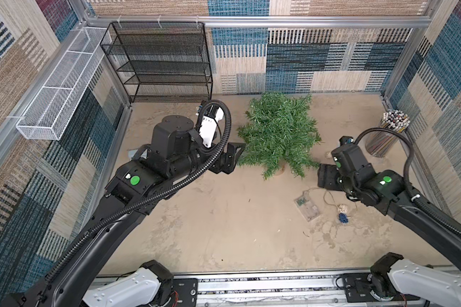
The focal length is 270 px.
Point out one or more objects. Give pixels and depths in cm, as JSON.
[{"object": "black mesh shelf rack", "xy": [146, 57], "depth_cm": 110.5}, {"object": "clear battery box", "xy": [304, 202], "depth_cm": 90.9}]
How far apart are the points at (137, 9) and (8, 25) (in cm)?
38.1
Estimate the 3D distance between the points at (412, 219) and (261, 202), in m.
0.50
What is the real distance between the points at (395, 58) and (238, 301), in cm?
106.5
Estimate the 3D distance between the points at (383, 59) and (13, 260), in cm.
137.6
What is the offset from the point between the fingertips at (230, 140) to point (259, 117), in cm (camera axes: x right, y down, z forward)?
7.4, -6.0, 7.6
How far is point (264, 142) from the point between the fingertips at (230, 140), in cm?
12.9
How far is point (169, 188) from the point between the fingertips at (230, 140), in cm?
22.5
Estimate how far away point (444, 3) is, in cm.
90.4
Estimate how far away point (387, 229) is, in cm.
86.1
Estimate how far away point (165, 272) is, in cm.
66.9
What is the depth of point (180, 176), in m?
0.51
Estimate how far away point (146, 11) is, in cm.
94.6
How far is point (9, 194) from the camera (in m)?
0.65
